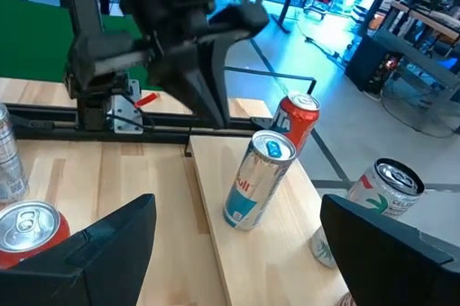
By how much should the gripper move forward to bring its tips level with the red can @ (28, 228) in cm? Leave out the unit.
12.0
What up/down adjustment of the end effector, in its own frame, centers it on the red can @ (28, 228) in cm? Leave out the unit. Positive means down.
9.0
The red can @ (28, 228), left or right of the fingertips, and how much in cm? Leave out the unit. Use signs: + is left.
17.6
